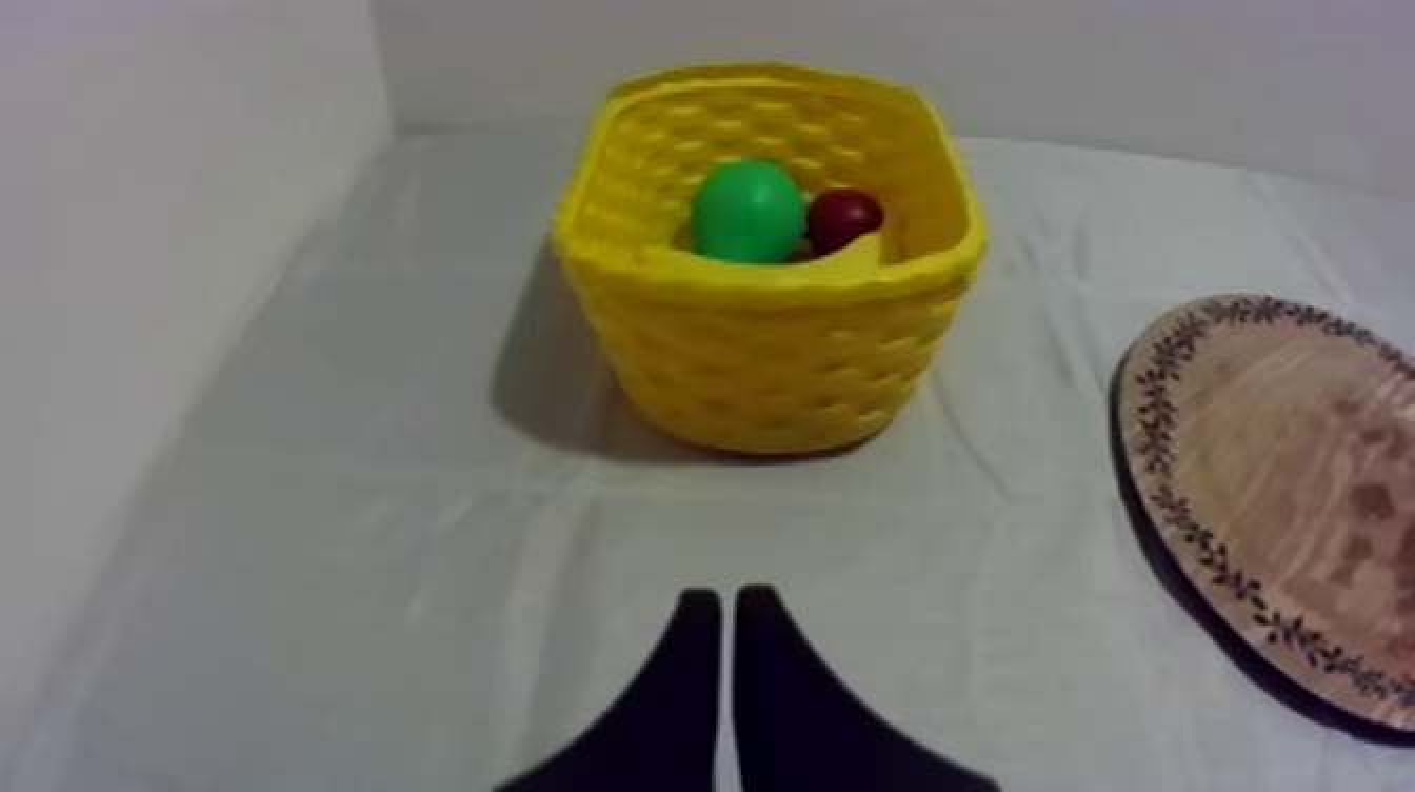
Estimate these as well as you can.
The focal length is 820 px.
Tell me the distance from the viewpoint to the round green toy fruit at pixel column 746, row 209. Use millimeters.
Close to 452 mm.
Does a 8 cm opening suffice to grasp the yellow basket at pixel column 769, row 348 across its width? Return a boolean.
false
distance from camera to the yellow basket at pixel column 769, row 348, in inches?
Maybe 12.7 in.
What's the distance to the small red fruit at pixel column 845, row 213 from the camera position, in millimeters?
Somewhere near 464 mm.
